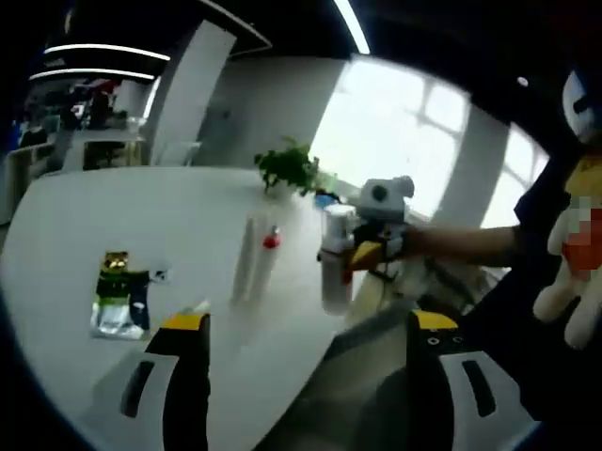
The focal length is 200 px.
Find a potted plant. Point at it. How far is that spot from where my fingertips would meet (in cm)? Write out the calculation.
Where the fingertips would meet: pixel (301, 301), depth ≈ 12.4 cm
Potted plant: pixel (287, 171), depth ≈ 101.0 cm
Forward = object depth − fingertip depth = 101.0 − 12.4 = 88.6 cm
Right of the fingertips ≈ -9.2 cm
Down from the fingertips ≈ -32.7 cm
Distance = √(forward² + right² + down²) = √(88.6² + (-9.2)² + (-32.7)²) = 94.9 cm
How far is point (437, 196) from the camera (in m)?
2.024
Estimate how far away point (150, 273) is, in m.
0.306
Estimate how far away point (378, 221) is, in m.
0.290
